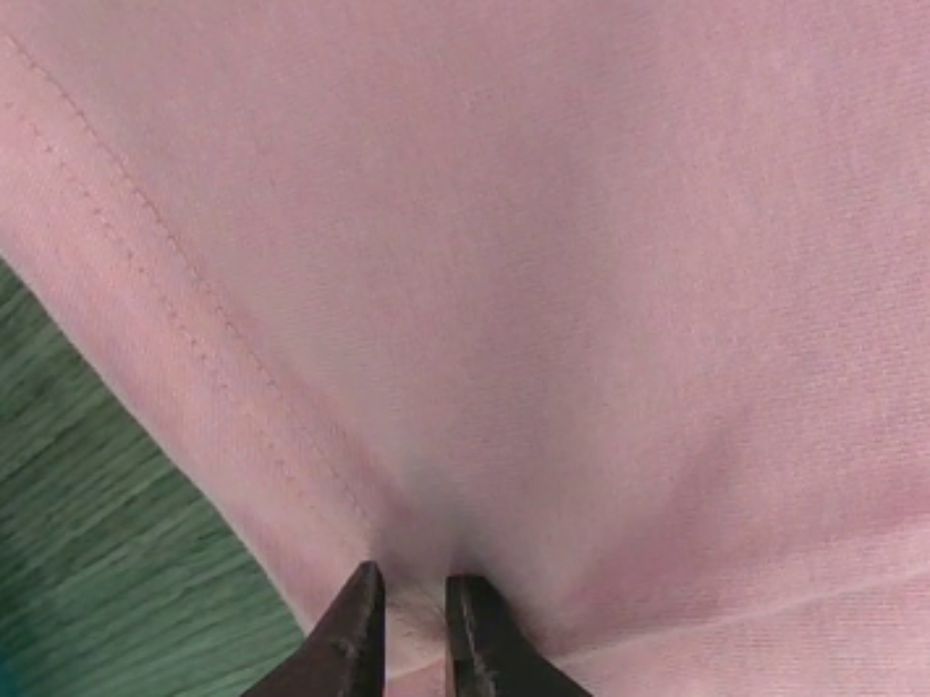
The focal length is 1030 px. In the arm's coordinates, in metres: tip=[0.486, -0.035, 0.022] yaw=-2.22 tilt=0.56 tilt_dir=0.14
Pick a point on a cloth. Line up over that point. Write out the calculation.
Cloth: at (732, 242)
Spot straight below the gripper: (440, 566)
Gap right in the image ≈ 0.036 m
Gap up in the image ≈ 0.054 m
Image right, in the arm's axes = (cos(yaw), sin(yaw)) = (cos(-2.22), sin(-2.22)) = (-0.605, -0.797)
Image up, in the arm's axes = (-sin(yaw), cos(yaw)) = (0.797, -0.605)
Move = gap right × image right + gap up × image up = 0.036 × (-0.605, -0.797) + 0.054 × (0.797, -0.605) = (0.021, -0.061) m
Goal = tip + move = (0.486, -0.035) + (0.021, -0.061) = (0.507, -0.096) m
Length of the move = √(0.021² + (-0.061)²) = 0.065 m
Lined up before moving (within 0.02 m)? 0.065 ≥ 0.02, so no
